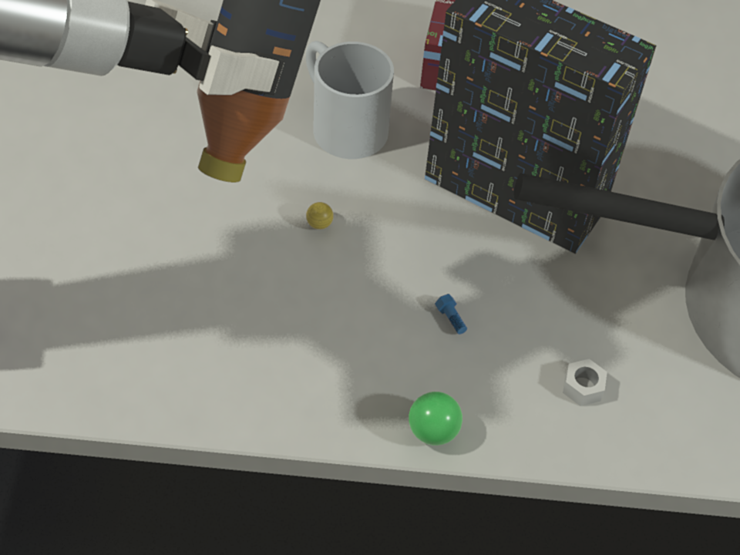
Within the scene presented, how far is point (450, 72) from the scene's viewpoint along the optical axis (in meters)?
1.058

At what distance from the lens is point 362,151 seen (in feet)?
3.873

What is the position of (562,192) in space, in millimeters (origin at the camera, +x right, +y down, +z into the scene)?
(152, -68, 990)

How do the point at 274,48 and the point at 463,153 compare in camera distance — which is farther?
the point at 463,153

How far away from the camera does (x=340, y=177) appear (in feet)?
3.844

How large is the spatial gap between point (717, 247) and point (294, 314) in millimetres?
357

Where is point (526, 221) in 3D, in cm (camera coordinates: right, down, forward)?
(14.3, -5.1, 113.6)

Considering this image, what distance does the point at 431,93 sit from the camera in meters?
1.245

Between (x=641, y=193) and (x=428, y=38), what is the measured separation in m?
0.251

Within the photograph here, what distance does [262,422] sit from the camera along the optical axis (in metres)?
1.009

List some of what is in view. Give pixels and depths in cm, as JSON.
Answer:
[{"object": "nut", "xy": [588, 373], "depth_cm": 104.4}, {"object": "mug", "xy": [349, 114], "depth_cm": 113.9}]

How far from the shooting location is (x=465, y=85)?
3.473 ft

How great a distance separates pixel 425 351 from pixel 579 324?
0.139 m

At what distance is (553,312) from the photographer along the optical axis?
3.576 ft

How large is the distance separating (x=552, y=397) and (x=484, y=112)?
248mm

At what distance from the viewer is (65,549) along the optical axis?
68.99 inches

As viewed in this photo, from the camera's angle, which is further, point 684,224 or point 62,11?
point 684,224

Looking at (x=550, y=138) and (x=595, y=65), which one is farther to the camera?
(x=550, y=138)
